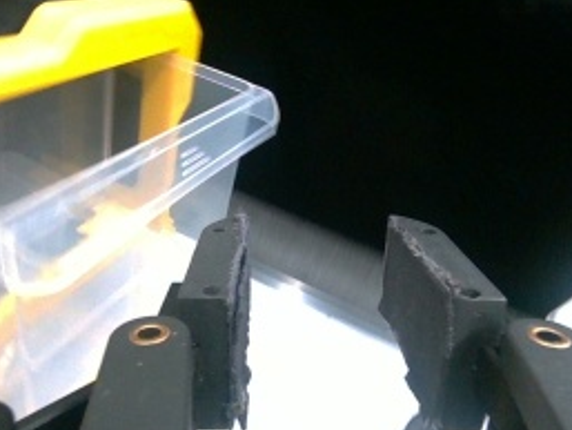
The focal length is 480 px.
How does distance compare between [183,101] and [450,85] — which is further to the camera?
[450,85]

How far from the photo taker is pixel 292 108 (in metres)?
1.245

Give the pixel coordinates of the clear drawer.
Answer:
(38, 215)

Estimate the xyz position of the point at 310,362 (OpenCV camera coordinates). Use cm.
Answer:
(2.3, 14.1, 46.2)

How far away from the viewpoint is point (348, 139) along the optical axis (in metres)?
1.219

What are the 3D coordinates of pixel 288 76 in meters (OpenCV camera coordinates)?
(0.005, -0.341, 1.205)

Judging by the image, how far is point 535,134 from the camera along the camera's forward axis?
3.250 feet

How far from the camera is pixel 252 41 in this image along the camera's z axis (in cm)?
119.8

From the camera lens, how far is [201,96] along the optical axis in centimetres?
19.6

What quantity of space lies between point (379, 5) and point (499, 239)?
59.3 cm

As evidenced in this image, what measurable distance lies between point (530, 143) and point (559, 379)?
1.066 metres

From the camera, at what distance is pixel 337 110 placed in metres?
1.195

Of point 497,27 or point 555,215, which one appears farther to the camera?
point 555,215

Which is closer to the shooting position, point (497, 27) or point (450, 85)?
point (497, 27)

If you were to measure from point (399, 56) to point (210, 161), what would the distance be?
0.984m

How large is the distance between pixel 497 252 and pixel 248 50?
2.571ft

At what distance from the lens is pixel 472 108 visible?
40.62 inches

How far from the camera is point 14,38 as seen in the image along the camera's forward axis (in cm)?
13.6
